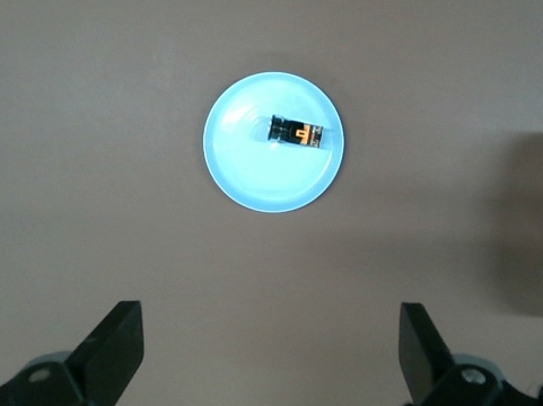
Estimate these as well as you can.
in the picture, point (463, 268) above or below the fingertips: above
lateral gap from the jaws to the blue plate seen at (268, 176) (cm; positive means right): -3.1
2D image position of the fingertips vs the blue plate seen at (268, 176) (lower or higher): lower
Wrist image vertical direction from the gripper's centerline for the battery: up
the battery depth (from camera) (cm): 55.9
